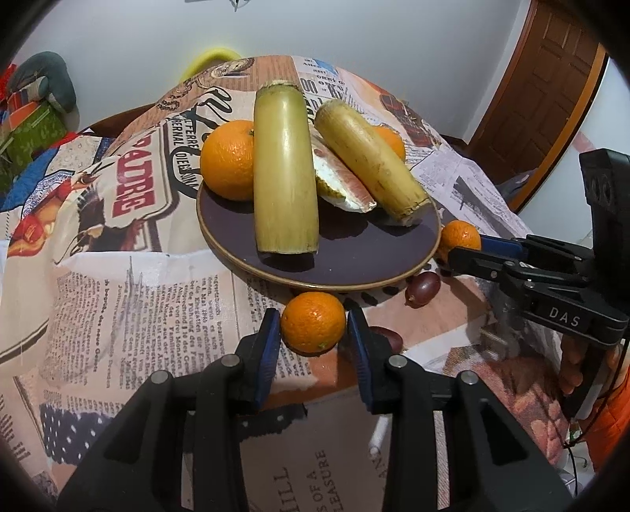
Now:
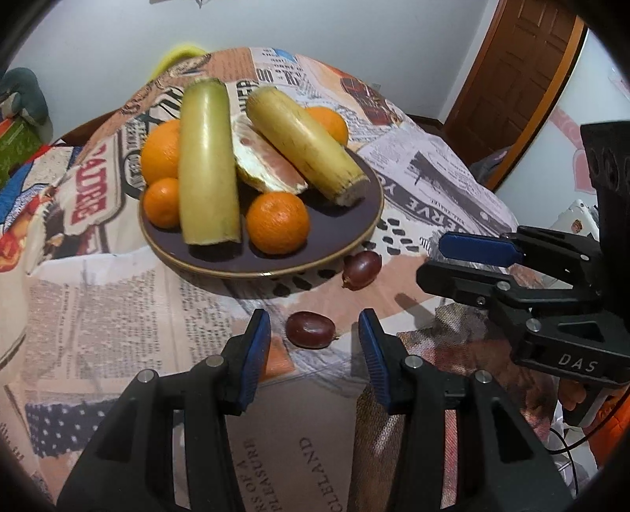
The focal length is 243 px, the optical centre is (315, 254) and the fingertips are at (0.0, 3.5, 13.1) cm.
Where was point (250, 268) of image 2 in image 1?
[321, 281]
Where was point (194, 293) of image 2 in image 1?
[262, 303]
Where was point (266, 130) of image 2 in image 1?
[337, 144]
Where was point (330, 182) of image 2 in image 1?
[399, 203]
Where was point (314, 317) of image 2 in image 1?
[384, 332]
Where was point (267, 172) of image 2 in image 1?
[342, 187]
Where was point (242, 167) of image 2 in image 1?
[322, 179]
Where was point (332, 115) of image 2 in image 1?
[394, 136]
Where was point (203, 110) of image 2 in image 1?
[283, 114]
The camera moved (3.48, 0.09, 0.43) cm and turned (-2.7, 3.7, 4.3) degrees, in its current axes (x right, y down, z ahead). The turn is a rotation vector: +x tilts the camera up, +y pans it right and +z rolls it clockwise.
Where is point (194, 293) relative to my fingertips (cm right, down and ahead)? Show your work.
In image 1: (262, 303)
Lens distortion: too large to triangulate
Estimated depth ≈ 13.0 cm
Right of the camera ≈ -7.2 cm
Down from the camera ≈ 2.3 cm
Offset = (right, down, depth) − fingertips = (-7.2, 2.3, 13.0) − (0.0, 3.5, 13.1) = (-7.2, -1.2, -0.1) cm
Between the fingers? no
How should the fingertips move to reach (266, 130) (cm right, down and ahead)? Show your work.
In image 1: (337, 144)
Lens distortion: too large to triangulate
Estimated depth ≈ 15.6 cm
Right of the camera ≈ -3.5 cm
Down from the camera ≈ -9.0 cm
Offset = (right, down, depth) − fingertips = (-3.5, -9.0, 15.6) − (0.0, 3.5, 13.1) = (-3.5, -12.5, 2.5) cm
Between the fingers? no
